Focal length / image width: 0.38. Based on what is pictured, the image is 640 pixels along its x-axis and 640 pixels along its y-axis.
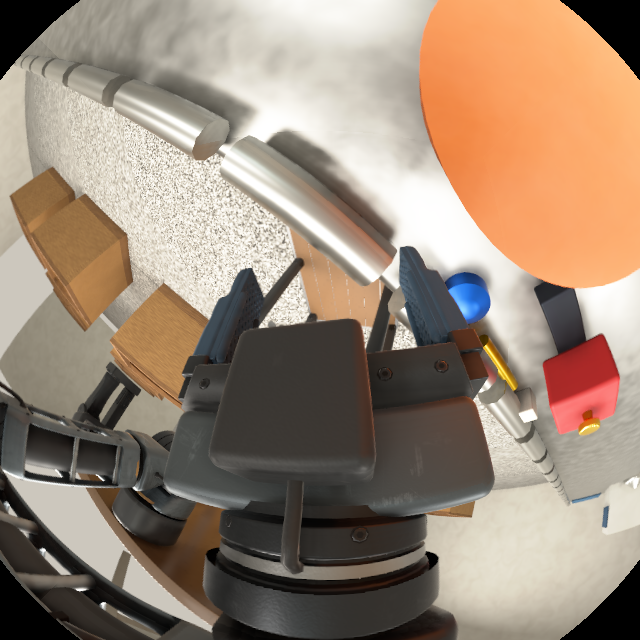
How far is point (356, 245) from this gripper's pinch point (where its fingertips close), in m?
0.11

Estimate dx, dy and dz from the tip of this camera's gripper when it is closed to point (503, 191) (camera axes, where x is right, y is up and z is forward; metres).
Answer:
(0.107, 0.048, -0.053)

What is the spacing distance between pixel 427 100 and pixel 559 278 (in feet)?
0.51

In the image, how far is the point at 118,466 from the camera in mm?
219

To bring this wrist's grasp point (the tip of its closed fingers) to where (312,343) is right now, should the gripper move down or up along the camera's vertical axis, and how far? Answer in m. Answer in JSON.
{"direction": "down", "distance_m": 0.036}

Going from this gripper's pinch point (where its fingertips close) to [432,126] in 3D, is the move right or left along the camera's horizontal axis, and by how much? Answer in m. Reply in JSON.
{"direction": "right", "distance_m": 0.059}

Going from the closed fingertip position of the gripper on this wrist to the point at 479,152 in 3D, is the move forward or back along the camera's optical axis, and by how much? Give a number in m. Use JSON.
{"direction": "back", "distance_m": 0.062}

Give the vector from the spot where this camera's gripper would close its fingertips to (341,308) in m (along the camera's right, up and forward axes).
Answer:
(0.123, 0.038, 1.274)

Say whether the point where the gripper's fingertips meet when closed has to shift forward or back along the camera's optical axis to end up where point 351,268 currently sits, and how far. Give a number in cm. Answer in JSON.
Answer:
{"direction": "forward", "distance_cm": 10.7}

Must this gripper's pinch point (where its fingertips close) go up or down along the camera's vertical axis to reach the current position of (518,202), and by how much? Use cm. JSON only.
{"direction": "up", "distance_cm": 4.3}

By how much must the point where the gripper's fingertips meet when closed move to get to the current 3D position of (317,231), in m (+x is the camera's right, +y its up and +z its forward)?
(-0.007, 0.063, 0.088)

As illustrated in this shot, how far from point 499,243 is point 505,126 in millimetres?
79

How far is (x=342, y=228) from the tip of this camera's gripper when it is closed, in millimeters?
107

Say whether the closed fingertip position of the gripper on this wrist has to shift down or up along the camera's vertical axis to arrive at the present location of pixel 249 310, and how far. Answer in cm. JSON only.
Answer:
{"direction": "down", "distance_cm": 2.5}

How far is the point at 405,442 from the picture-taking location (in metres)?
0.05

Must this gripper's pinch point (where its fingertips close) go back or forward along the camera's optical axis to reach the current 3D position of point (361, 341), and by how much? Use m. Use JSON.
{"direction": "back", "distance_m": 0.103}

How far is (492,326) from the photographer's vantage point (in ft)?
1.01

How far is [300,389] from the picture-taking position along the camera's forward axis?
0.147 ft

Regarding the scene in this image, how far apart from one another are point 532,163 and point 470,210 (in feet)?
0.18

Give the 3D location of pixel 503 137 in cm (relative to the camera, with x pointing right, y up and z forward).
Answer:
(10.4, 10.3, 7.9)
